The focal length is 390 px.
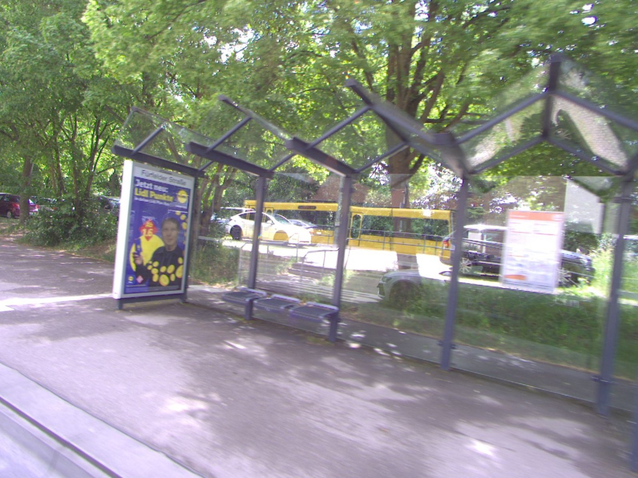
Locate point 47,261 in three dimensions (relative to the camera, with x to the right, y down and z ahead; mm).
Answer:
(-7601, 599, 10552)

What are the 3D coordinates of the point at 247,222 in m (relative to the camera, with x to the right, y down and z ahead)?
(-3.75, -0.81, 20.32)

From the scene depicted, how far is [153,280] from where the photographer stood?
6169 millimetres

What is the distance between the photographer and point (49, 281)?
7.62 meters

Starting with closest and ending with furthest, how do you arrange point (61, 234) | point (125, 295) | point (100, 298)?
point (125, 295) → point (100, 298) → point (61, 234)

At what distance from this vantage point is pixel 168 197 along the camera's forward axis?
6362mm

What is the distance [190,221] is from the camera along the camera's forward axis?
22.4 ft

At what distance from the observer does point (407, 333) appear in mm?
6831

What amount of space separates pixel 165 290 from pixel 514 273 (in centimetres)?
512

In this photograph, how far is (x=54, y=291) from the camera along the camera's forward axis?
6641 millimetres

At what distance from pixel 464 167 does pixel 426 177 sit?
30.5 ft

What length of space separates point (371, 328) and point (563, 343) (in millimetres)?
3238

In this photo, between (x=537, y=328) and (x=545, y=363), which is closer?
(x=545, y=363)

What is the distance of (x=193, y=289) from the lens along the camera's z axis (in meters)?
8.58

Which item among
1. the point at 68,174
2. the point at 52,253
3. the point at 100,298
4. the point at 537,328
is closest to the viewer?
the point at 100,298

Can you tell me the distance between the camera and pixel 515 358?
5.96m

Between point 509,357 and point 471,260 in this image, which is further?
point 471,260

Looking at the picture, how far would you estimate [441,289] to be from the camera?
352 inches

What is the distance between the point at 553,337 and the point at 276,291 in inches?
218

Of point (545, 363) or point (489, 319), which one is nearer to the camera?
point (545, 363)

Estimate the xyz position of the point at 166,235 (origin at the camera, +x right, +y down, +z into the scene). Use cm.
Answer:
(-252, -6, 638)

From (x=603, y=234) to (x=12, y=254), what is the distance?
47.7ft

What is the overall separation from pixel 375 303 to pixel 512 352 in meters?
2.74
